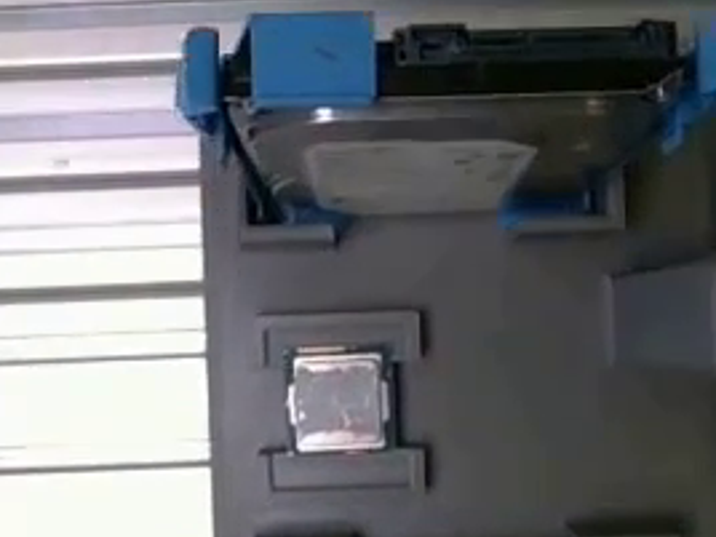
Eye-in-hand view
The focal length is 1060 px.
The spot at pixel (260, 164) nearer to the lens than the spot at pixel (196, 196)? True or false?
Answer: True.
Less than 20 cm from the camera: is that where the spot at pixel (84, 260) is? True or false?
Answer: False.
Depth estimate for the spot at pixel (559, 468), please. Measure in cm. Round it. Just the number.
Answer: 37
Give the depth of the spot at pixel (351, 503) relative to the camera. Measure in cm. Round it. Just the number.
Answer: 36
